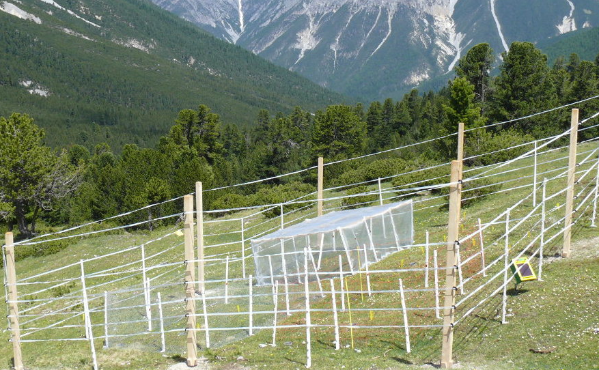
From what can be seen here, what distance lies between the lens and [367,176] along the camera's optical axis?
46436 millimetres

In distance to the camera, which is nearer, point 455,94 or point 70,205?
point 455,94

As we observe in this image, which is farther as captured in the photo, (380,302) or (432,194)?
(432,194)

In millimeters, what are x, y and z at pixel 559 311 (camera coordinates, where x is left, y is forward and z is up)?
(-6207, 12809, -3022)

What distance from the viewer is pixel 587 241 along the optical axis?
16.7 meters

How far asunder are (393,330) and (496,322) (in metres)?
2.66

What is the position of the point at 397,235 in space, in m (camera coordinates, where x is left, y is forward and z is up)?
(-4.27, 23.48, -2.18)

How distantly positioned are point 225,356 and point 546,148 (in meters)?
41.3

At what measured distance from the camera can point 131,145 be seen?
77.9 m

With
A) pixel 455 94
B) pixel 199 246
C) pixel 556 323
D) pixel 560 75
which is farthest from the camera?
pixel 560 75

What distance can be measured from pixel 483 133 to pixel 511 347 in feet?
106

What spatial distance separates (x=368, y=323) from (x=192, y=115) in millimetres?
65378

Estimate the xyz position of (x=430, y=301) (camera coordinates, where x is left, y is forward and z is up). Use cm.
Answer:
(-378, 1556, -335)

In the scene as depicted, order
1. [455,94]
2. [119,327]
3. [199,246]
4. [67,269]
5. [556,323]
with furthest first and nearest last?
1. [455,94]
2. [67,269]
3. [119,327]
4. [199,246]
5. [556,323]

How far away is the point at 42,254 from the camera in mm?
42182

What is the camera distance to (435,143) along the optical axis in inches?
2111

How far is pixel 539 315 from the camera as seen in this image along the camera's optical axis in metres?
12.9

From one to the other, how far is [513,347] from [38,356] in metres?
13.9

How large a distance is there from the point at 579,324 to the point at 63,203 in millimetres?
72458

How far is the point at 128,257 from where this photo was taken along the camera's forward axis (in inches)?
1367

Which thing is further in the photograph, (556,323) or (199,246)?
(199,246)

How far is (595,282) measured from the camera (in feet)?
45.1

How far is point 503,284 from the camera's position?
14.4m
